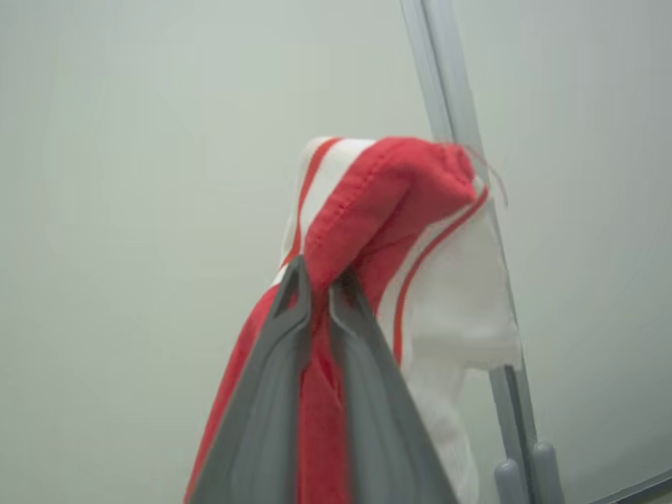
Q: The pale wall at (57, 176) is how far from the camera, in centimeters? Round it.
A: Estimated at 39 cm.
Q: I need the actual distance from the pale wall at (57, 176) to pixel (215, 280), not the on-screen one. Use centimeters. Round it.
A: 23 cm or so.
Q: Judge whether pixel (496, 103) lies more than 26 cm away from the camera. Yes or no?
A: Yes
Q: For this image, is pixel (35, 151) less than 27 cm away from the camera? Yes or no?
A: No
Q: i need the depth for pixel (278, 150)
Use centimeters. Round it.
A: Looks like 43 cm.
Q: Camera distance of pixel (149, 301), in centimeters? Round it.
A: Somewhere near 42 cm.
